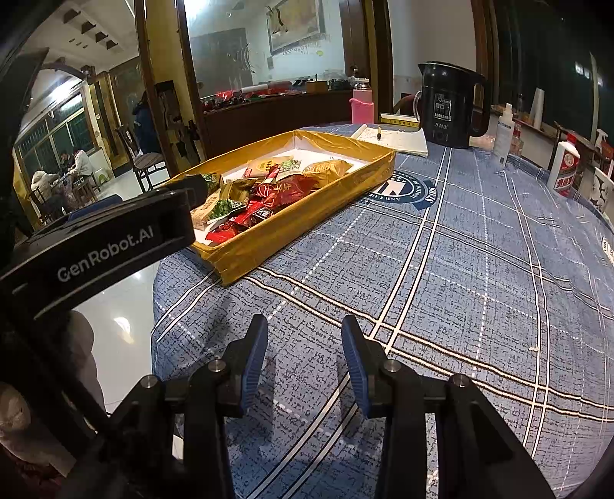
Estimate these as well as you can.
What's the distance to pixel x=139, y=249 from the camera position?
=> 0.061 m.
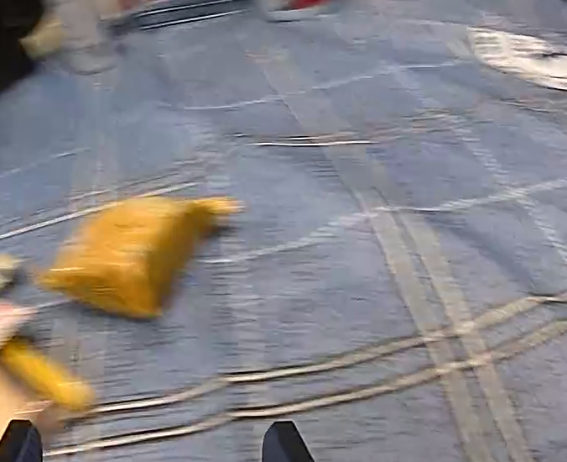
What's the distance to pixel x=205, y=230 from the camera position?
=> 0.255 m.
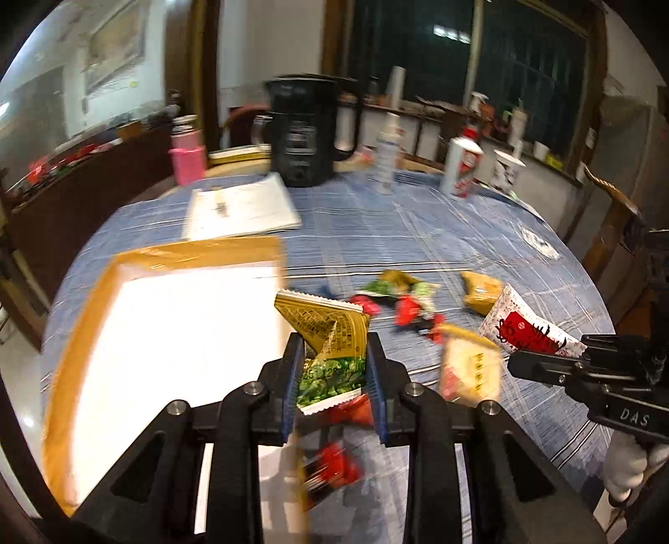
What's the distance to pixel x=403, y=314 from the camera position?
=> 0.249 m.
